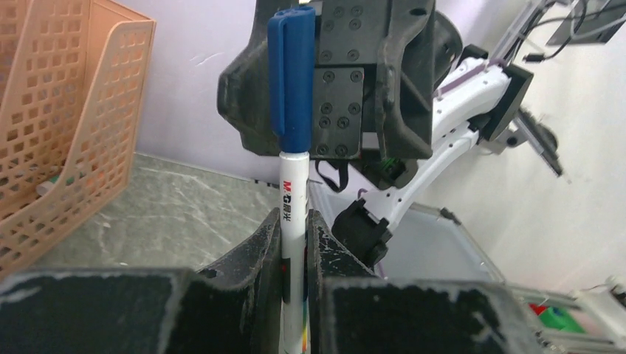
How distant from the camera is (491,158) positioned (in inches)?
44.25

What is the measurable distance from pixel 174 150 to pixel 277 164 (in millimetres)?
226

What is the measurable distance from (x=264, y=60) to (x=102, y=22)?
0.409 metres

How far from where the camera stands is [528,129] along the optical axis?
60.0 cm

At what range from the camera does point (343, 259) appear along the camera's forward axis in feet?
0.283

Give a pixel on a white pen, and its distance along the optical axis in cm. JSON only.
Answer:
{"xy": [293, 214], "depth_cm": 10.7}

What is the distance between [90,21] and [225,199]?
33.8cm

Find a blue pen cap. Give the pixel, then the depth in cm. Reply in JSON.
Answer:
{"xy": [291, 77], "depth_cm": 9.0}

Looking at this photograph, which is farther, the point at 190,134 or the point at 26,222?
the point at 190,134

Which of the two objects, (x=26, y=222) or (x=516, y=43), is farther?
(x=516, y=43)

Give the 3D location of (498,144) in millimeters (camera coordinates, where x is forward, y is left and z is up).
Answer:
(796, -469, 88)

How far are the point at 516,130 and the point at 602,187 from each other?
1.079 metres

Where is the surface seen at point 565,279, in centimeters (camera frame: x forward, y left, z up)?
(193.3, -155.7, -61.5)

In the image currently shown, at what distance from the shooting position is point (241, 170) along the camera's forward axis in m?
0.739

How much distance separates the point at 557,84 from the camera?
1.018 m

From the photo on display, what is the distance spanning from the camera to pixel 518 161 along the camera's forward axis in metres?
1.176

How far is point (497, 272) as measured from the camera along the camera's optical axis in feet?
2.665

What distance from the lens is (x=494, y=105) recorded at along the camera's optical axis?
416mm

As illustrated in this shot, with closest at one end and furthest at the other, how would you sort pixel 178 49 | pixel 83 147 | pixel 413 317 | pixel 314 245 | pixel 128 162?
pixel 413 317, pixel 314 245, pixel 83 147, pixel 128 162, pixel 178 49
